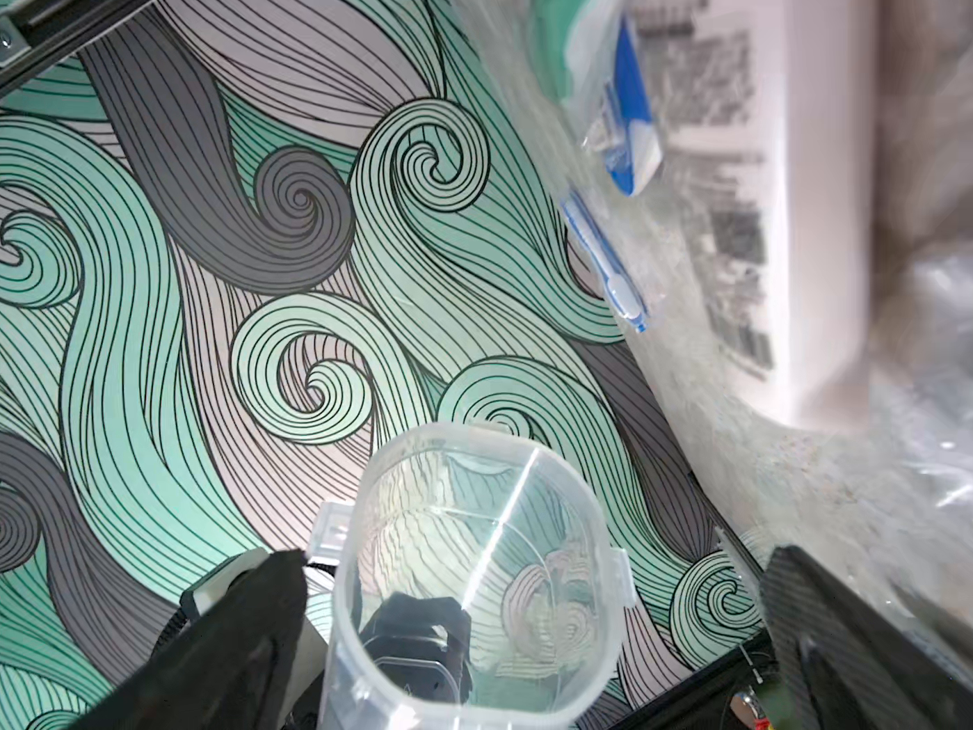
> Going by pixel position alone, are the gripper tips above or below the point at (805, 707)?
Above.
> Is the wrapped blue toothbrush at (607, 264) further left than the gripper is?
No.
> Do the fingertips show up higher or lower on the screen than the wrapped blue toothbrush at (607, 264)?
Lower.
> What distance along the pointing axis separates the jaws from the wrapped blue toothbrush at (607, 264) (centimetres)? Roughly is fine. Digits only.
25
